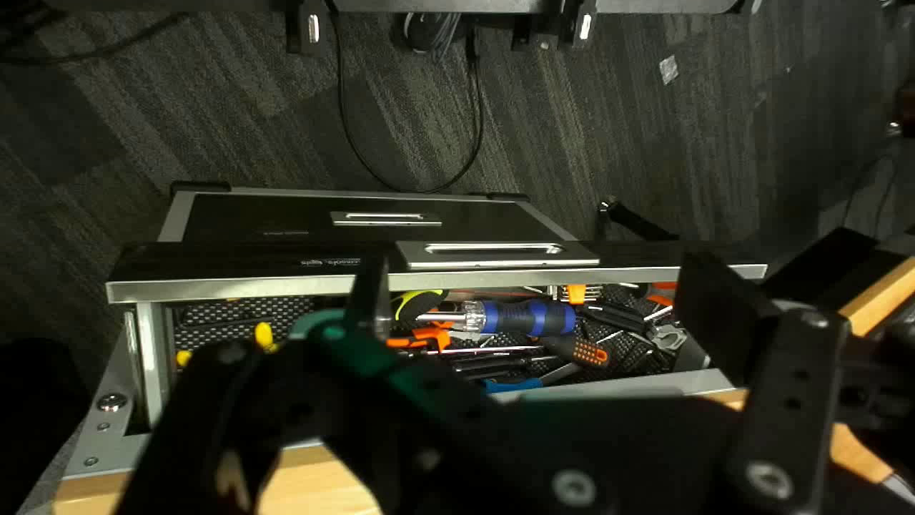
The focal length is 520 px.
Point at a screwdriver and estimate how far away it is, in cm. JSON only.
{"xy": [535, 317], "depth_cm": 77.5}
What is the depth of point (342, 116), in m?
1.459
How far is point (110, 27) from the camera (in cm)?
118.4
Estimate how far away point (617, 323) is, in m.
0.837
